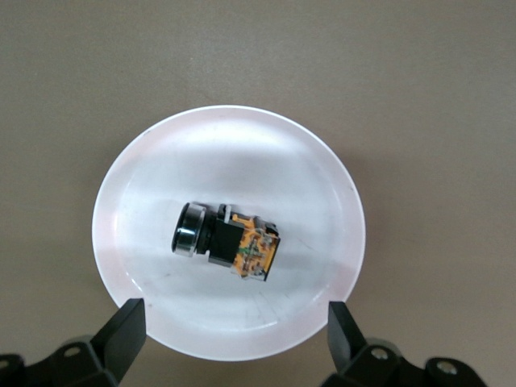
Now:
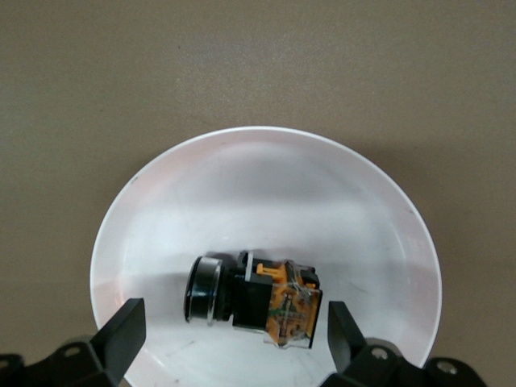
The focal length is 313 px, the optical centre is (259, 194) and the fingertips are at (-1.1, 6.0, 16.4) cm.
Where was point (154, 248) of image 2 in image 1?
[149, 192]
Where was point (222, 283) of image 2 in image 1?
[204, 224]
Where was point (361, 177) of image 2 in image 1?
[320, 159]
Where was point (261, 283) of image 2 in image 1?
[236, 226]
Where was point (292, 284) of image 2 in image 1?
[259, 229]
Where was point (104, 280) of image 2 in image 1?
[104, 213]
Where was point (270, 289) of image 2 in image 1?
[242, 232]
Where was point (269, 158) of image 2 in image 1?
[254, 134]
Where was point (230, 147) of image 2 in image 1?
[226, 120]
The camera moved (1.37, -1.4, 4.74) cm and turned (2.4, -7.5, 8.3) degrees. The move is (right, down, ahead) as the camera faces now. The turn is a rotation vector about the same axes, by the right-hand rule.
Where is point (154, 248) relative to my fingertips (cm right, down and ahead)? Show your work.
Match in image 1: (149, 192)
Lens distortion: small
With the camera's turn undone = (149, 192) rotated by (-2.4, 7.5, -8.3) degrees = (195, 217)
Disparity in x = 195 - 154 = 41 px
Pixels from centre = 195 - 259 = -64 px
Depth = (focal length * move right - pixels from centre * move ahead) / disparity = (313 * 1.37 - (-64) * 4.74) / 41 = (428.81 - (-303.36)) / 41 = 732.17 / 41 = 17.9 cm
Right of the camera = (x - centre x) * depth / focal length = (154 - 259) * 17.9 / 313 = -6.0 cm
Down from the camera = (y - centre y) * depth / focal length = (248 - 194) * 17.9 / 313 = 3.1 cm
Offset = (right, down, depth) - fingertips = (-6.0, 3.1, 17.9) - (-1.1, 6.0, 16.4) = (-4.9, -2.9, 1.5) cm
Between the fingers? no
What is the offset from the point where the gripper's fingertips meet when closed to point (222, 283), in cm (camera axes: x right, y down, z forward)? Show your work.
Match in image 1: (204, 224)
Lens distortion: small
With the camera's turn undone = (204, 224) rotated by (-2.4, 7.5, -8.3) degrees = (251, 241)
Disparity in y = 241 - 283 = -42 px
Pixels from centre = 241 - 194 = 47 px
Depth = (focal length * move down - pixels from centre * move ahead) / disparity = (313 * (-1.4) - 47 * 4.74) / (-42) = (-438.2 - 222.78) / (-42) = -660.98 / (-42) = 15.7 cm
Right of the camera = (x - centre x) * depth / focal length = (222 - 259) * 15.7 / 313 = -1.9 cm
Down from the camera = (y - centre y) * depth / focal length = (283 - 194) * 15.7 / 313 = 4.5 cm
Offset = (right, down, depth) - fingertips = (-1.9, 4.5, 15.7) - (-1.1, 6.0, 16.4) = (-0.8, -1.5, -0.7) cm
Between the fingers? maybe
